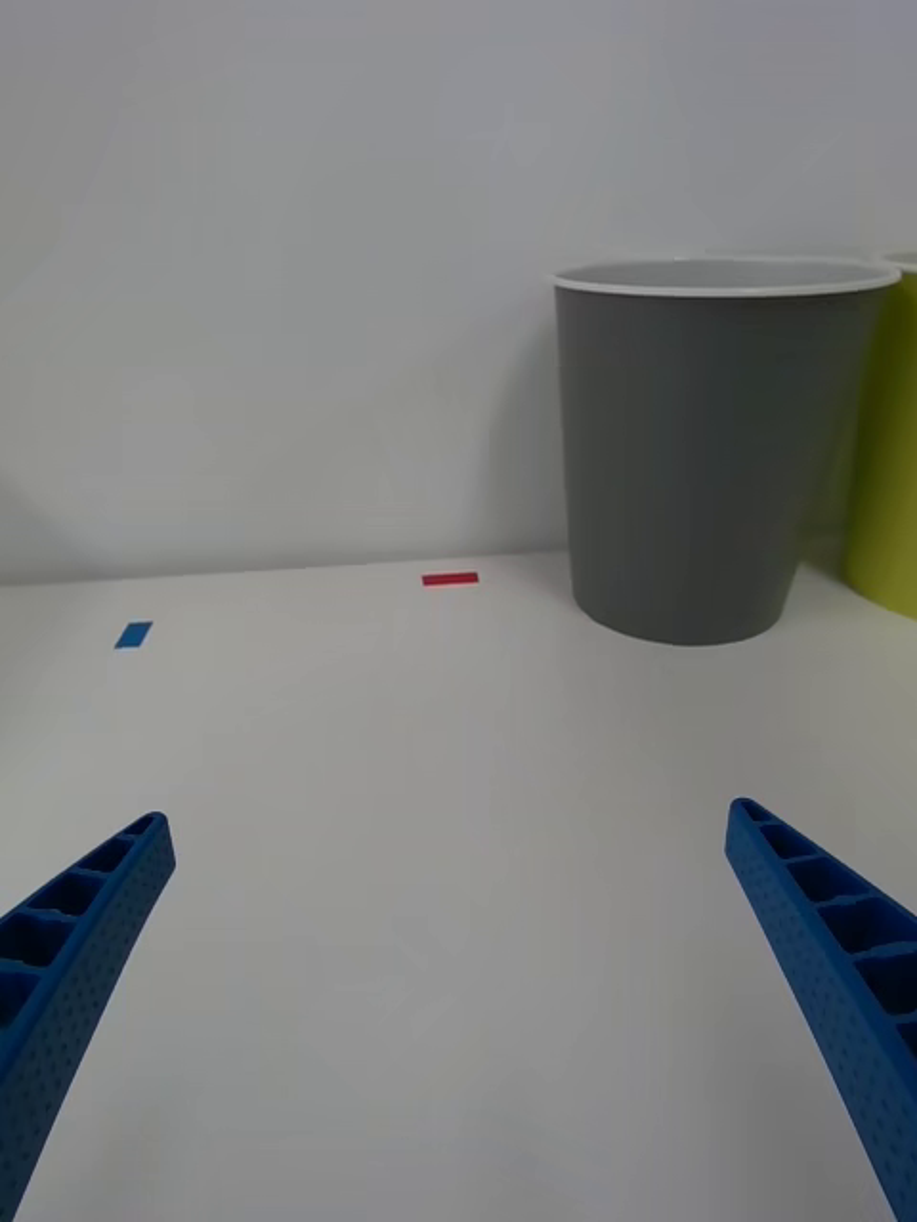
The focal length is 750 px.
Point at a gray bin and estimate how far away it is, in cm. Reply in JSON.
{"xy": [703, 459], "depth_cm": 43.3}
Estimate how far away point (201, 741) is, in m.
0.436
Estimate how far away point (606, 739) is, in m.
0.424
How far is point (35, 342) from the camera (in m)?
0.565
